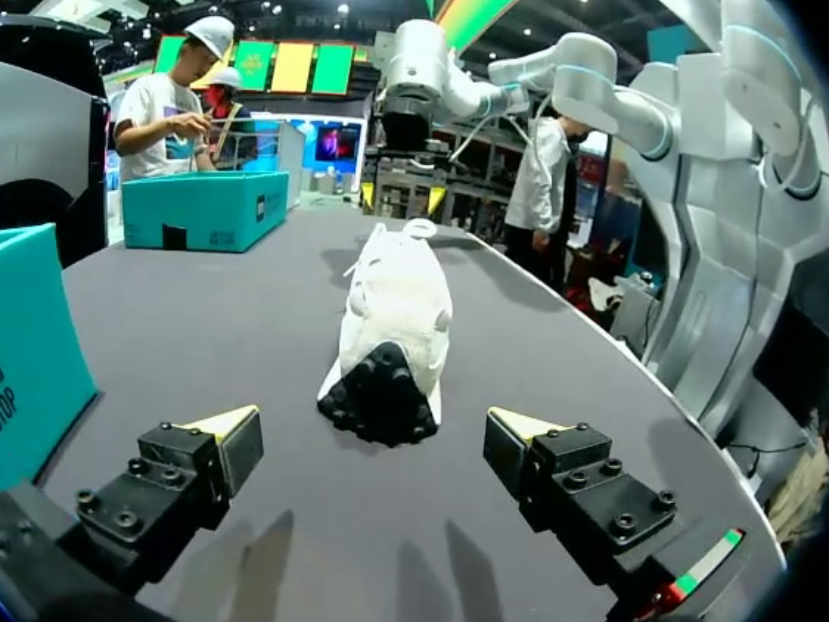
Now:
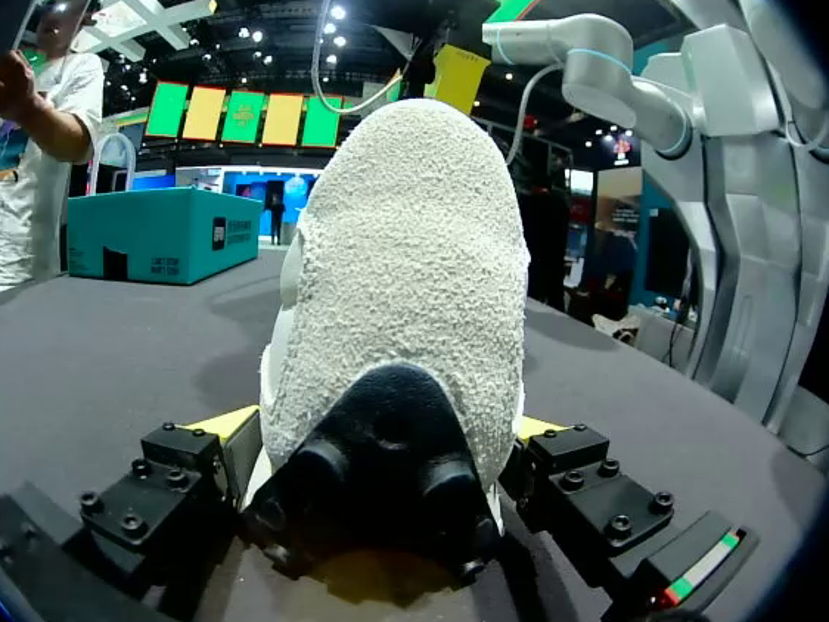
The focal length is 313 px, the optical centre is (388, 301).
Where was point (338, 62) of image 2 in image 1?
[350, 11]
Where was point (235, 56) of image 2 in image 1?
[242, 7]
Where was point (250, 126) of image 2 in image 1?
[258, 74]
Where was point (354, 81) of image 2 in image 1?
[367, 29]
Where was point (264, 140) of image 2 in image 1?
[273, 88]
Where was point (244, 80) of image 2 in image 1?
[251, 28]
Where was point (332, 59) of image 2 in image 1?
[344, 8]
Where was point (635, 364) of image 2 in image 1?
[575, 329]
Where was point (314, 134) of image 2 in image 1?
[325, 81]
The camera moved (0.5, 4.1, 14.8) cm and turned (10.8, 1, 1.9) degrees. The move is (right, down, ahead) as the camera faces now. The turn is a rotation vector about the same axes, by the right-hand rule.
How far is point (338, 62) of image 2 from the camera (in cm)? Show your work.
Match in image 1: (350, 11)
Lens distortion: too large to triangulate
Depth ≈ 447.3 cm
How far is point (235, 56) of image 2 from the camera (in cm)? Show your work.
Match in image 1: (242, 7)
Lens distortion: too large to triangulate
Depth ≈ 400.5 cm
